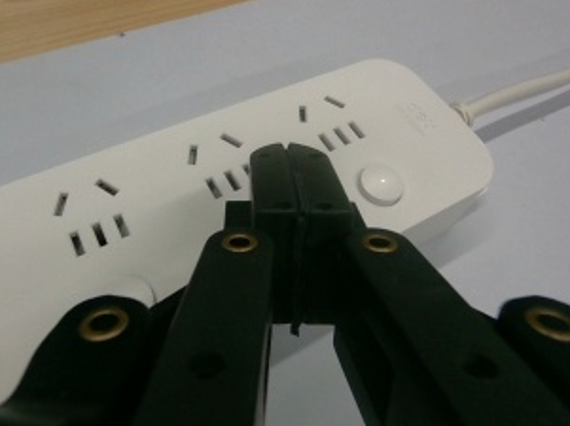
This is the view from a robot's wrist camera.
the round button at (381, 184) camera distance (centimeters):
13.0
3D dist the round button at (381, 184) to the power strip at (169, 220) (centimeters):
6.6
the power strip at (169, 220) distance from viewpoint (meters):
0.120
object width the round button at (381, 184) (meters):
0.014
